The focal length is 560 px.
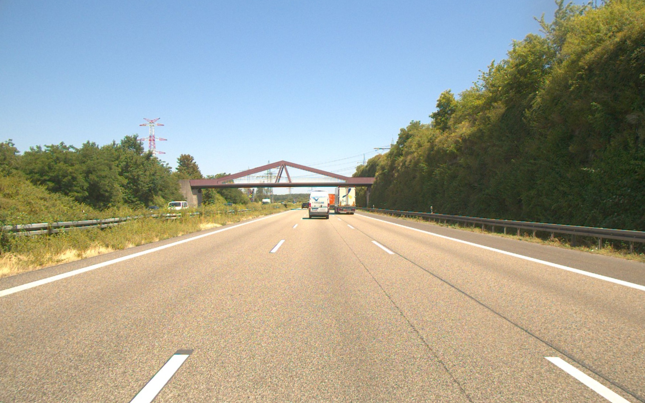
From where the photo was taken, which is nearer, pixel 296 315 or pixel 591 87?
pixel 296 315

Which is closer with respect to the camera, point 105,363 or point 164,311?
point 105,363

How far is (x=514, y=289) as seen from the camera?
10167 millimetres

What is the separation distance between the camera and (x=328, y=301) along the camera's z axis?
28.6 feet

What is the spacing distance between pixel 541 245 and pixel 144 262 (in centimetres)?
1440

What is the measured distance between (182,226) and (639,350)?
24782 mm

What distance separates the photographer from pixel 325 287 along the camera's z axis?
10.2 meters

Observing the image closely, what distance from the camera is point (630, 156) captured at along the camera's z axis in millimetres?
22206

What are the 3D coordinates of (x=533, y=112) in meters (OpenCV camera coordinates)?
(13.14, -5.26, 34.70)

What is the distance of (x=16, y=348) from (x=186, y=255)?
10109 mm

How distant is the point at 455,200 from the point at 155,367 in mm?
46466

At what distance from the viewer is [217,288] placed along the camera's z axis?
9924 mm

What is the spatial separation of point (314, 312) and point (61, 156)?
75.2m

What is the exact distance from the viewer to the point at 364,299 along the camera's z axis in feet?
29.5

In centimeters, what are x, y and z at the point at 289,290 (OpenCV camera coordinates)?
(-58, 150, 986)

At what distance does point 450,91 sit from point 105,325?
203ft

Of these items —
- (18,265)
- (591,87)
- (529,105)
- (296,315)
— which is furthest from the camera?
(529,105)

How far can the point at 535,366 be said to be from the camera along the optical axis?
5292 millimetres

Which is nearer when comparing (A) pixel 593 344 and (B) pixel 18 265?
(A) pixel 593 344

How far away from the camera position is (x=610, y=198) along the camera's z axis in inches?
911

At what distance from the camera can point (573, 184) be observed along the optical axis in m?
27.0

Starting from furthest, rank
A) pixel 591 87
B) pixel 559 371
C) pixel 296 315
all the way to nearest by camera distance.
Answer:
pixel 591 87 → pixel 296 315 → pixel 559 371

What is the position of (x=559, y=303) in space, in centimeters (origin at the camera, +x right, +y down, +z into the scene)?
(374, 153, 879)
